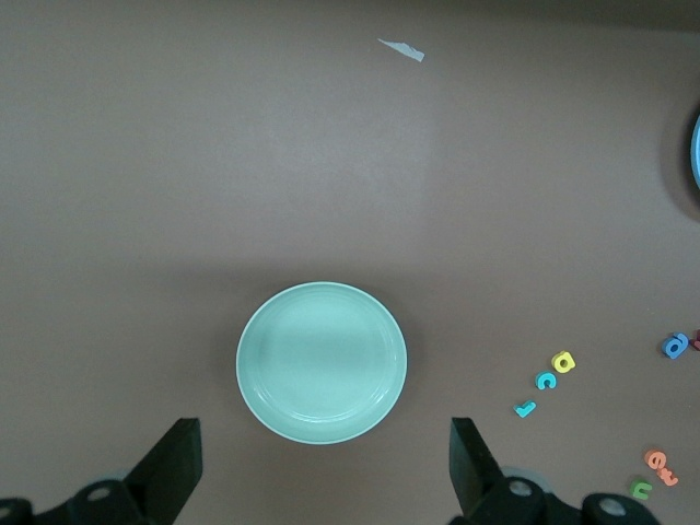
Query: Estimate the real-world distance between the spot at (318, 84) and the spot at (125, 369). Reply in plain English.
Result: 40.1 cm or so.
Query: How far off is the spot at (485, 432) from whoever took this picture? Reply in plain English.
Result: It's 55.0 cm away.
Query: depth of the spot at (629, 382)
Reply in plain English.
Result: It's roughly 55.9 cm from the lens.
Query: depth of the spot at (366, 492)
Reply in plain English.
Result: It's 54.8 cm away.
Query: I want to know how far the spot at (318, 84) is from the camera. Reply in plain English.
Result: Roughly 47.5 cm.
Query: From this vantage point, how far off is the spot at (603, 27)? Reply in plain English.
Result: Around 49.3 cm.
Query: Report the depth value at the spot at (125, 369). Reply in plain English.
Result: That's 49.9 cm.
